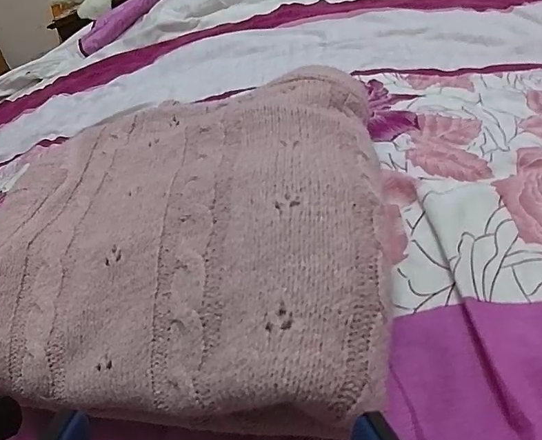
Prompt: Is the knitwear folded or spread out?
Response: The knitwear is folded.

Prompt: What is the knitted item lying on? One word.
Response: Bed

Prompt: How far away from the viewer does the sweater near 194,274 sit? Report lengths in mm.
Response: 159

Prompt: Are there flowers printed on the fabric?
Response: Yes, there are.

